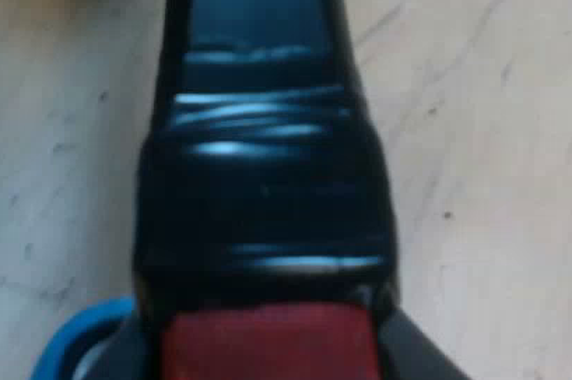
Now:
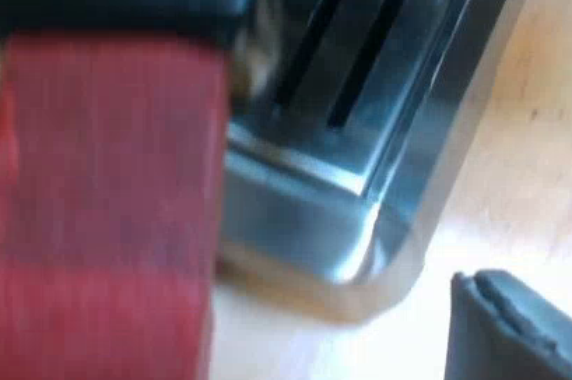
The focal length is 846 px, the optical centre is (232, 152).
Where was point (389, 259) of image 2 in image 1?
out of view
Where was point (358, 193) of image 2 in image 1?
out of view
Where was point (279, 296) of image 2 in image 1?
out of view
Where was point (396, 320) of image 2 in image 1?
out of view
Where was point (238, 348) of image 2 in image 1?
out of view
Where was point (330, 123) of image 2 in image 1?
out of view
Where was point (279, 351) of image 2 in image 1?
out of view
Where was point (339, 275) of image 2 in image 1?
out of view
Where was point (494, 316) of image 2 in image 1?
on the gripper
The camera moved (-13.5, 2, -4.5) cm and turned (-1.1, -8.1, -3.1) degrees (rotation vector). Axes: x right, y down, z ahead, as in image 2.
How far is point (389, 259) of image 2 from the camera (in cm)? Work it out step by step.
Same point in image 1: out of view, so can't triangulate
Estimated depth ≈ 21.6 cm
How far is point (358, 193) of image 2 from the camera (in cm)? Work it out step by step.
Same point in image 1: out of view, so can't triangulate
Estimated depth ≈ 21.5 cm
